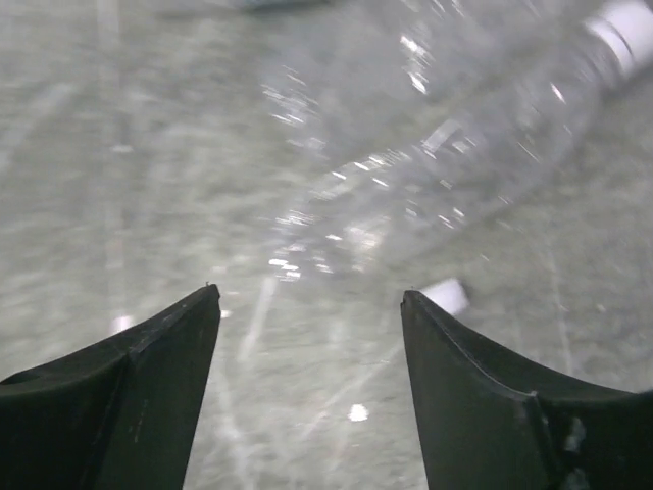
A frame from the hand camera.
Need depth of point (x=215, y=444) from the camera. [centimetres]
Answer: roughly 29.0 cm
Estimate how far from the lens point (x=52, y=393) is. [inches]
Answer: roughly 2.5 in
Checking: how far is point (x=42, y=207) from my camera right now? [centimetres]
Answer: roughly 34.0 cm
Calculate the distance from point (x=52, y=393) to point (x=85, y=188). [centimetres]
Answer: roughly 30.7 cm
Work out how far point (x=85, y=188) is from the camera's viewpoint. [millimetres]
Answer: roughly 329 mm
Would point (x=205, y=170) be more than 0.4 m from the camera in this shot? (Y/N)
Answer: N
